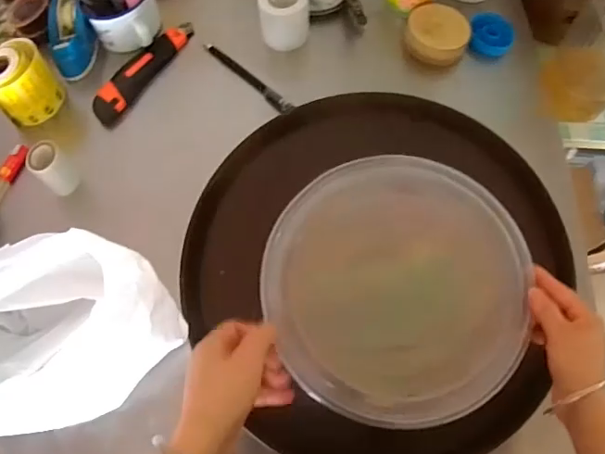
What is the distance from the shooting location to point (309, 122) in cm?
58.5

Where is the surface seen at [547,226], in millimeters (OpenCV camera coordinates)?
(255, -8, 562)

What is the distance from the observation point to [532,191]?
0.57 m

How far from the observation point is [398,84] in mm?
689

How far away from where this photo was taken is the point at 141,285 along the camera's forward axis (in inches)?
16.79

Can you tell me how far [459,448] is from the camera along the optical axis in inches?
18.97

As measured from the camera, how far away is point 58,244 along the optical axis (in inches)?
17.28

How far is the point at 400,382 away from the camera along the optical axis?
0.45 meters

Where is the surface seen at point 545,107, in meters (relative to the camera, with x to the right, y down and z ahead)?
(0.282, -0.154, 0.629)

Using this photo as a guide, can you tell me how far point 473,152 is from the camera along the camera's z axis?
1.889 feet

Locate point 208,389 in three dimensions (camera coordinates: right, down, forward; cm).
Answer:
(-6.7, 11.3, 38.6)

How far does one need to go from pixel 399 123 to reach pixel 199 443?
1.253ft

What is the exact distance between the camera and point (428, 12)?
2.064ft
